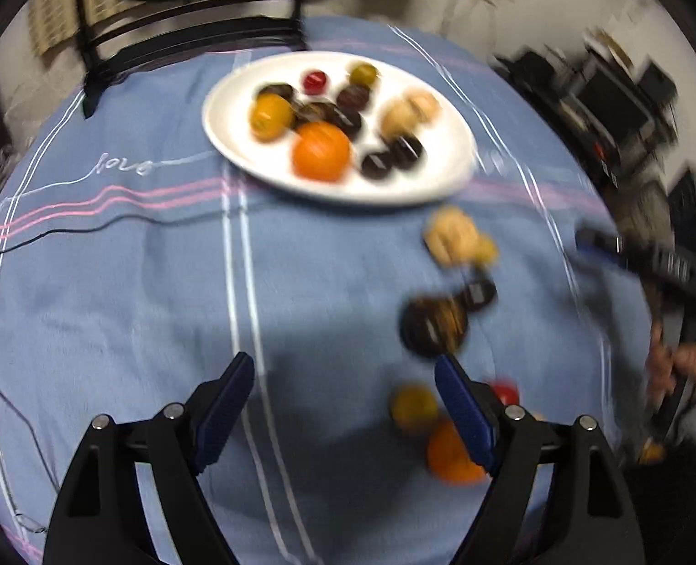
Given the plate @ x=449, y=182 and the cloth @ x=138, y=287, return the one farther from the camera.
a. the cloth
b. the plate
b
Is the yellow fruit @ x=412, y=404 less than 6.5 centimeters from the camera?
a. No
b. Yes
a
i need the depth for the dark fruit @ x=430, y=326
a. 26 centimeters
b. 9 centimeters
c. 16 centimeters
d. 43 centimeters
c
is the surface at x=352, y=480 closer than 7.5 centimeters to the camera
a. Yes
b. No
b
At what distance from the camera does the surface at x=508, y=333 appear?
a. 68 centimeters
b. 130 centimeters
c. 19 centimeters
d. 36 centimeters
c
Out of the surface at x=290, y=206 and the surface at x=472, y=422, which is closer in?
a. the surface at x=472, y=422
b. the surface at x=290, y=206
a
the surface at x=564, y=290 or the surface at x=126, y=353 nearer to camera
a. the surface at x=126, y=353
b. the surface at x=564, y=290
a
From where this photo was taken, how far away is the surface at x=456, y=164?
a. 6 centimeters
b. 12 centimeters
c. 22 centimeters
c
